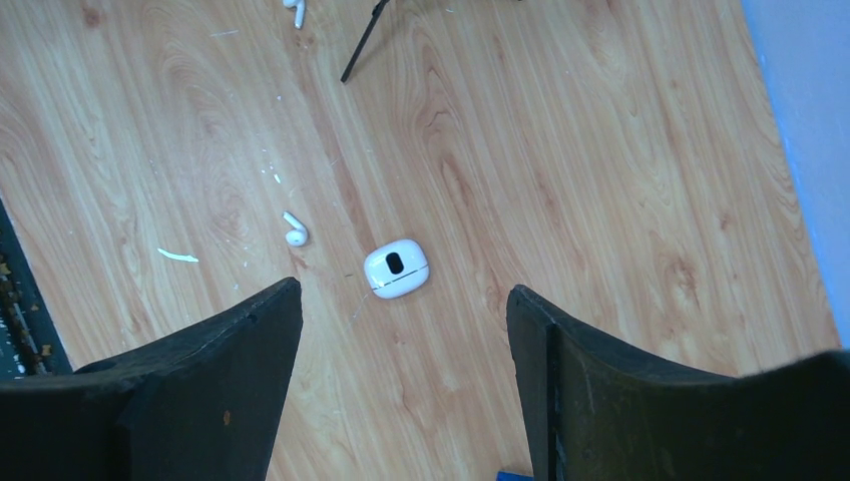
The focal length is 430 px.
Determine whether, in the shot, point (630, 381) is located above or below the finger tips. below
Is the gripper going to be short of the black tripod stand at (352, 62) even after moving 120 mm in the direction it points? yep
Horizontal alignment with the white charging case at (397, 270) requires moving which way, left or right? left
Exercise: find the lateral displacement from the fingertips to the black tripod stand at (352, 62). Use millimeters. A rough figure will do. left by 54
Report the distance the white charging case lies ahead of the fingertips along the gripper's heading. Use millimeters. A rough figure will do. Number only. 133
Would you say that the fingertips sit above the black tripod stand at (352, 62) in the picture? nope
